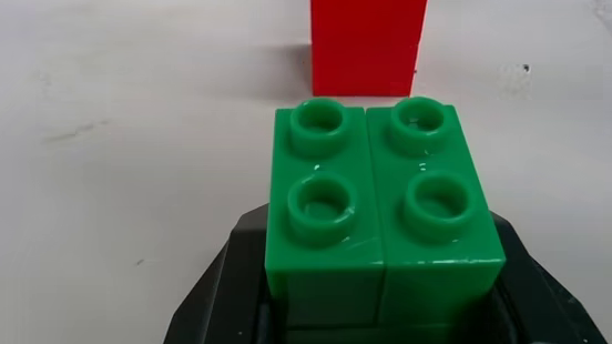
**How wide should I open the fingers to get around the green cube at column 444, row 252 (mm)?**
17 mm

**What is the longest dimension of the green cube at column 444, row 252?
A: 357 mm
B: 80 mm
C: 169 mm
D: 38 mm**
D

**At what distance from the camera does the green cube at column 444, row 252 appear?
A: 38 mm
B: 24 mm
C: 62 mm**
C

